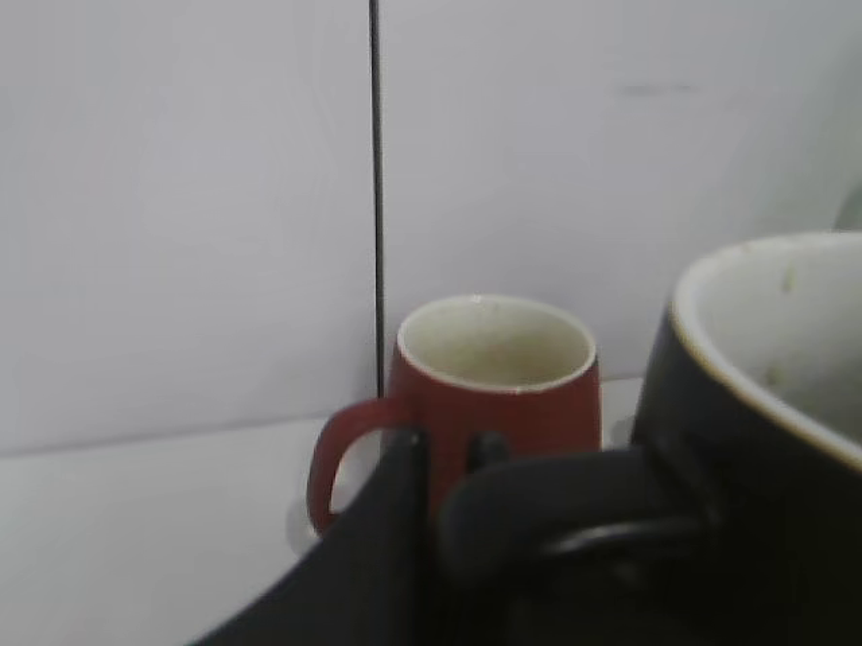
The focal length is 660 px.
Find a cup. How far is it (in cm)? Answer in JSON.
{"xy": [501, 364], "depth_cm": 29.7}
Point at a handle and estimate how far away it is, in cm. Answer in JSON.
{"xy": [369, 416], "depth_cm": 24.4}
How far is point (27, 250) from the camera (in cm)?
28.8
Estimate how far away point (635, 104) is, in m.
0.33
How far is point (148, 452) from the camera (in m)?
0.33
